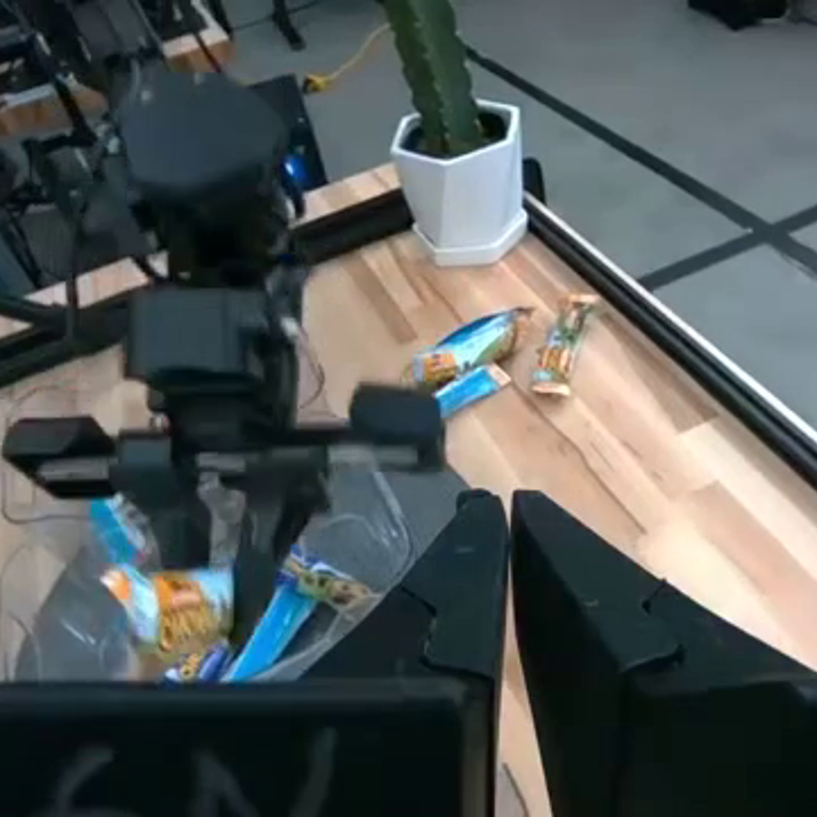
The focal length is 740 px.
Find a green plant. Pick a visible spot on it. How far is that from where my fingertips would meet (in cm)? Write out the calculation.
Where the fingertips would meet: at (521, 528), depth: about 10.9 cm
Green plant: at (425, 66), depth: about 71.1 cm
Forward = object depth - fingertip depth = 71.1 - 10.9 = 60.2 cm
Right of the fingertips: about -3.3 cm
Down from the fingertips: about -34.1 cm
Distance = sqrt(forward^2 + right^2 + down^2) = sqrt(60.2^2 + (-3.3)^2 + (-34.1)^2) = 69.3 cm
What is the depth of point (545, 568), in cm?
8.4
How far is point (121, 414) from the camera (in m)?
0.752
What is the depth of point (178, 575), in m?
0.302
